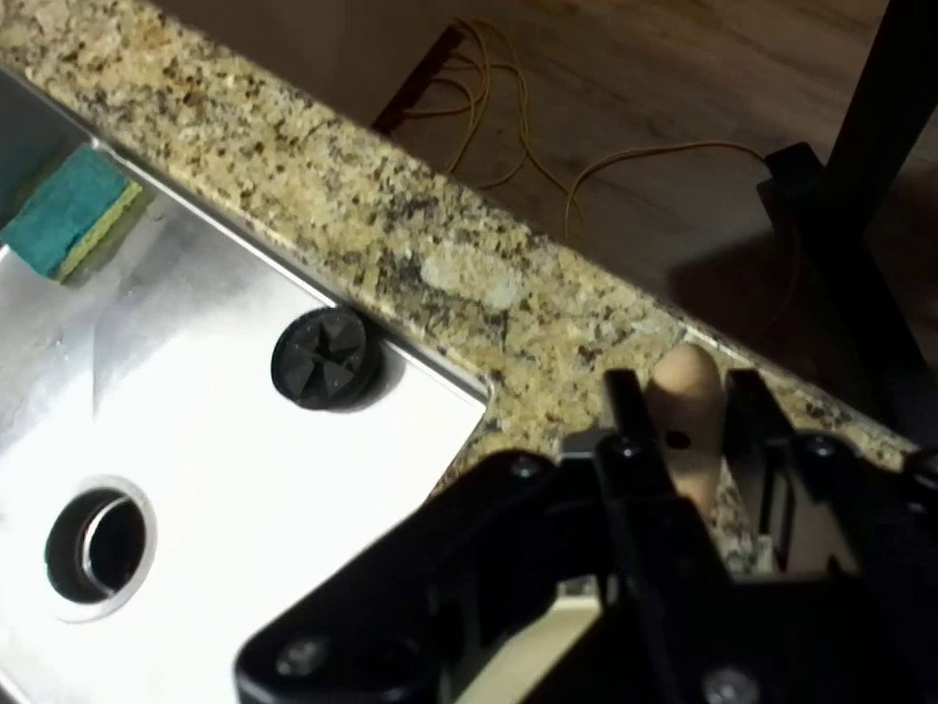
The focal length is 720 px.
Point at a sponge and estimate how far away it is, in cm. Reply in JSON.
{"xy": [66, 214], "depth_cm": 63.7}
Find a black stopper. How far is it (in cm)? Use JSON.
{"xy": [323, 358], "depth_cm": 56.3}
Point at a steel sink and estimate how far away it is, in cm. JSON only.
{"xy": [252, 469], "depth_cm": 58.0}
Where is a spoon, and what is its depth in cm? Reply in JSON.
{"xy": [688, 386], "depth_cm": 16.2}
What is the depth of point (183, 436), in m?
0.597
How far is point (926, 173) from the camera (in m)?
1.279
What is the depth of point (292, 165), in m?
0.453
